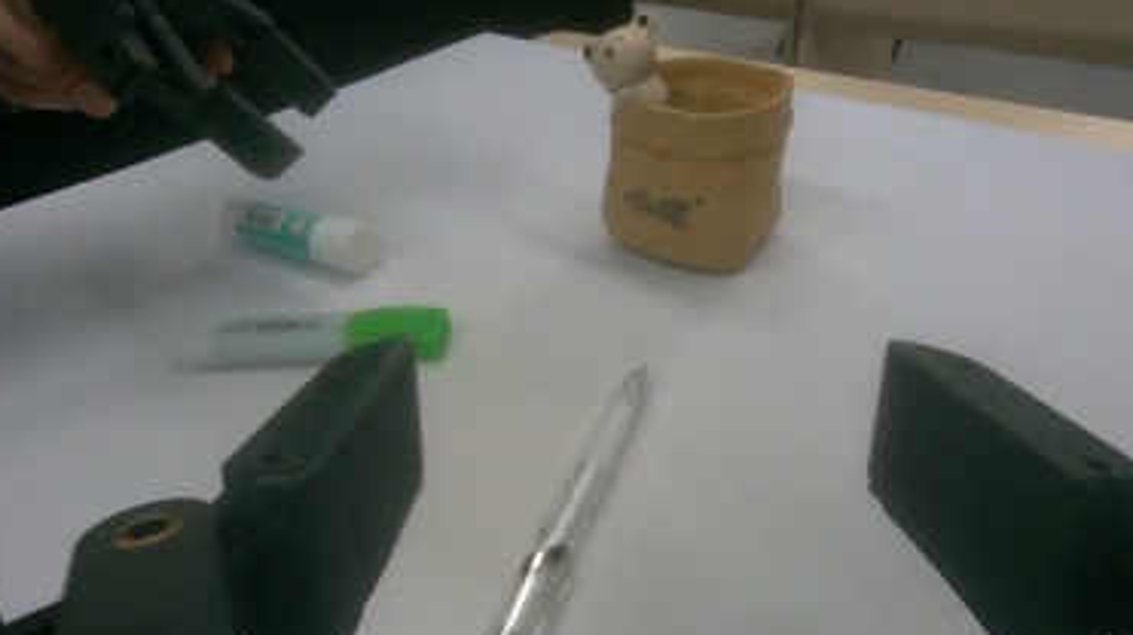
Width-wise, the tan pouch-shaped holder comes in at 7.3 cm.
